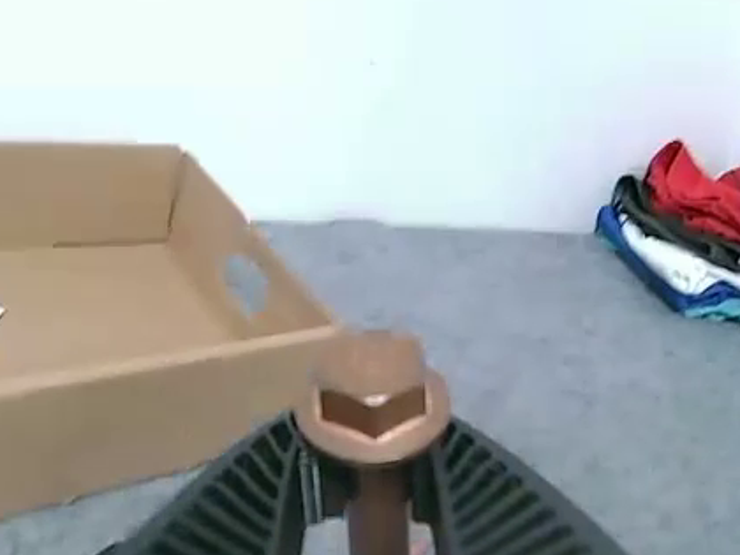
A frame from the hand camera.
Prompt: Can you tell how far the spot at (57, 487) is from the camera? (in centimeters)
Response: 31.9 centimeters

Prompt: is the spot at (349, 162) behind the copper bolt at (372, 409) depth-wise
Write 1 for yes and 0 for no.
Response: 1

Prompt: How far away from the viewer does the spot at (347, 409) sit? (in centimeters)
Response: 11.4 centimeters

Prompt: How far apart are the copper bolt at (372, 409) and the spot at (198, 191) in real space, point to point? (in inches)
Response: 14.8 inches

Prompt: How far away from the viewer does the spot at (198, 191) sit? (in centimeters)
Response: 46.8 centimeters

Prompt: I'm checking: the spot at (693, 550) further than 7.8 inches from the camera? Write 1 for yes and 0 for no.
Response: 1

